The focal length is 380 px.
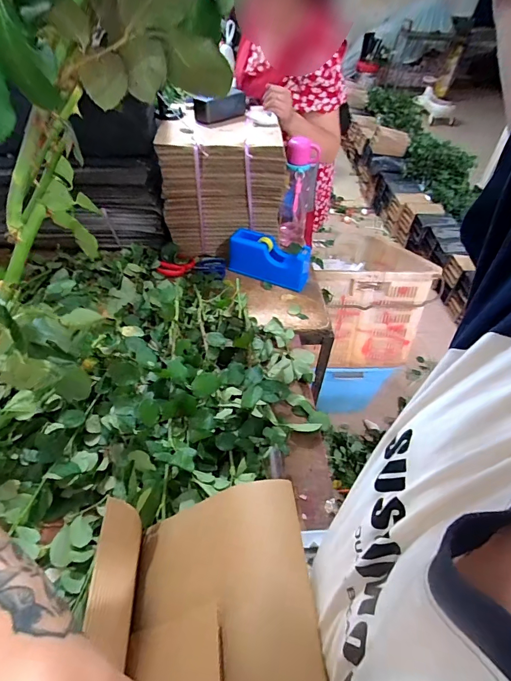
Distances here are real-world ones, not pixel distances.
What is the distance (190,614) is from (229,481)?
19.3cm

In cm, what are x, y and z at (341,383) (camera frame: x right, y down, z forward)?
(33.8, 17.2, 149.9)

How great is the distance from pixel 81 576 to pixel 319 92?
4.311 feet

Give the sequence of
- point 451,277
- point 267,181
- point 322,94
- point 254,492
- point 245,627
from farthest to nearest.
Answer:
point 451,277 → point 322,94 → point 267,181 → point 254,492 → point 245,627

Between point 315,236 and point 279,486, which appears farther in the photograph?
point 315,236

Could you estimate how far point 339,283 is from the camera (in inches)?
46.90

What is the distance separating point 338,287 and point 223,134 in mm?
556

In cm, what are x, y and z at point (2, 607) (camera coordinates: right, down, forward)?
(-14.3, 15.1, 21.4)

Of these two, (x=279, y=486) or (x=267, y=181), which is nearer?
(x=279, y=486)

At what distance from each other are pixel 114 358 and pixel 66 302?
0.683ft

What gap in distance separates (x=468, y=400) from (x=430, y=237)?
2.66 meters

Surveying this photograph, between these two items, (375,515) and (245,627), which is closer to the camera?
(375,515)

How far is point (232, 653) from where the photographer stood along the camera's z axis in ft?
1.00

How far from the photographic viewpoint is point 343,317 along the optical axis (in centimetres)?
127.3

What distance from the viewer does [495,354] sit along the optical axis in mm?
246

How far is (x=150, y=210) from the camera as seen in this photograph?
3.064 feet

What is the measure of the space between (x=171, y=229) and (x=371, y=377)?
965 millimetres

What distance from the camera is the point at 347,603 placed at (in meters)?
0.28

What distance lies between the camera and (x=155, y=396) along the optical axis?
23.98 inches

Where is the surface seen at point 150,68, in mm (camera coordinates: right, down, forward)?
(-60, -157, 218)

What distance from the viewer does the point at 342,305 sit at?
4.087 ft

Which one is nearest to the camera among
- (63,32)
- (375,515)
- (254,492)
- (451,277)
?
(63,32)

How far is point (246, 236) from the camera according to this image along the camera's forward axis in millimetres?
956
